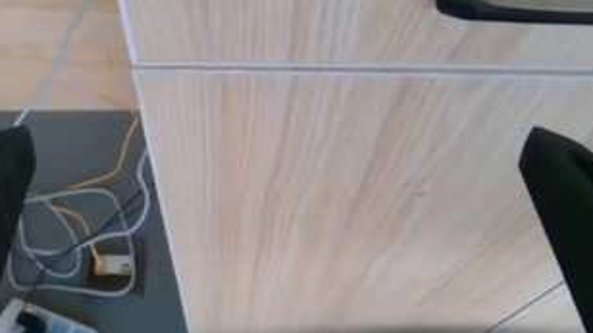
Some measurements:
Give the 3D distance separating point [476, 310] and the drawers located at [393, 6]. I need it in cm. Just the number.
60.9
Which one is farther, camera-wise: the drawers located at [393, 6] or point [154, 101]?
point [154, 101]
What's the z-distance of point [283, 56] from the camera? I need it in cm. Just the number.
37.0
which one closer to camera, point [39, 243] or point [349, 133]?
point [349, 133]
